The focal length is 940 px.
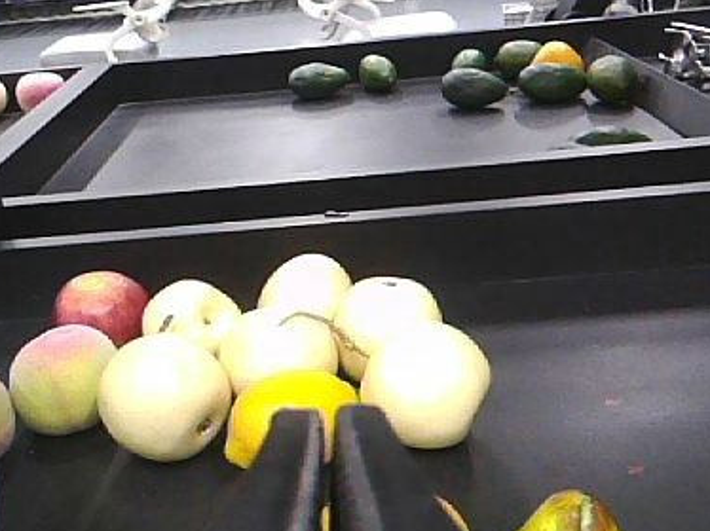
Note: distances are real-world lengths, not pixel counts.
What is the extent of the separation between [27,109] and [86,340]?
0.980 metres

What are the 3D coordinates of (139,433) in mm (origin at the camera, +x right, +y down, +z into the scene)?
(-138, 108, 600)

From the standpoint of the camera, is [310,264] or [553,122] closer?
[310,264]

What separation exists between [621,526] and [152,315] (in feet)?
1.177

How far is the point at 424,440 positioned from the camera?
0.597 metres

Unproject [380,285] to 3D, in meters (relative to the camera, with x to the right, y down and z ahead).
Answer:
(0.018, 0.015, 0.693)

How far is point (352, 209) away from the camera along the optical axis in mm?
929

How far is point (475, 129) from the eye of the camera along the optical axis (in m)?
1.277

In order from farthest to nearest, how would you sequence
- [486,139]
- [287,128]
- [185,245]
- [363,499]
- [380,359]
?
1. [287,128]
2. [486,139]
3. [185,245]
4. [380,359]
5. [363,499]

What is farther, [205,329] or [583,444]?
[205,329]

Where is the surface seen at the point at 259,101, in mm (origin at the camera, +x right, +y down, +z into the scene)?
(-160, -273, 1547)

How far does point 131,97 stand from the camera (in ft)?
5.273

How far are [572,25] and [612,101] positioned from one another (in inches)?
11.51

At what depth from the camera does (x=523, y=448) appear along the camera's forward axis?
0.610 metres

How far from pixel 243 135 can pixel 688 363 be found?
817mm

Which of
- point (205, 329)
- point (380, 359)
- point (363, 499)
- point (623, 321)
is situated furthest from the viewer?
point (623, 321)

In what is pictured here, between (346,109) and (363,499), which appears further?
(346,109)

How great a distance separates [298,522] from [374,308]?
582 millimetres

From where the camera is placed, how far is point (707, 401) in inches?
25.32

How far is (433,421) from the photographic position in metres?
0.586

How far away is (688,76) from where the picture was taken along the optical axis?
53.79 inches

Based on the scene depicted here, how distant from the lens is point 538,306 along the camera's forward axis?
795mm

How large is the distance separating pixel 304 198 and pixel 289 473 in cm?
83.1
